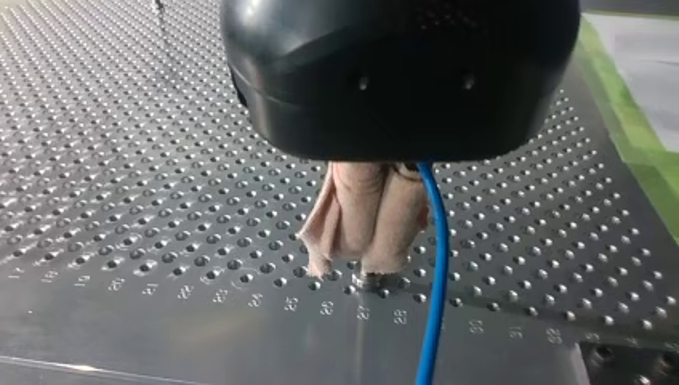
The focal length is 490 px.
- Which is further into the scene, pixel (104, 133) or pixel (553, 263)?
= pixel (104, 133)
- Which is further into the scene, pixel (458, 225) or pixel (420, 310)?
= pixel (458, 225)
- Which is further into the scene, pixel (120, 72) or pixel (540, 283)?
= pixel (120, 72)
- What distance separates pixel (104, 133) from pixel (553, 263)? Answer in cm.
= 35.8
